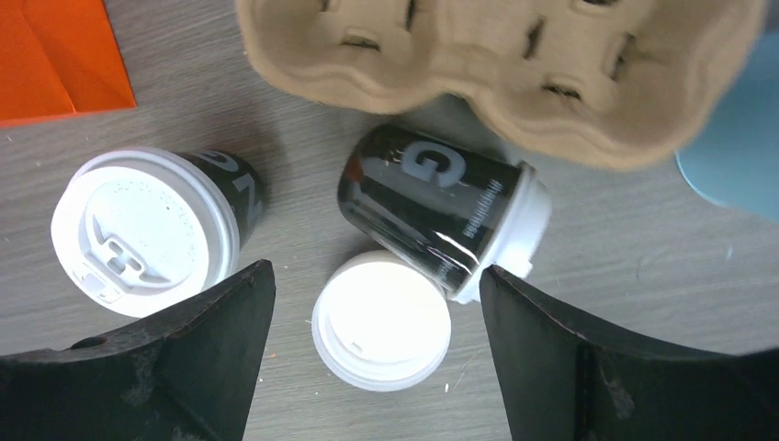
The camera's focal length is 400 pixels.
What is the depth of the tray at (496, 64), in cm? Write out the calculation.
Physical size: about 19.7 cm
Opposite edges: (272, 84), (729, 84)
Size in the image = 729 - 272 = 457 px
Depth = focal length * physical size / size in the image = 400 * 19.7 / 457 = 17.2 cm
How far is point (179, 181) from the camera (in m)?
0.19
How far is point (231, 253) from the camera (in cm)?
20.4
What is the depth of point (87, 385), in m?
0.06
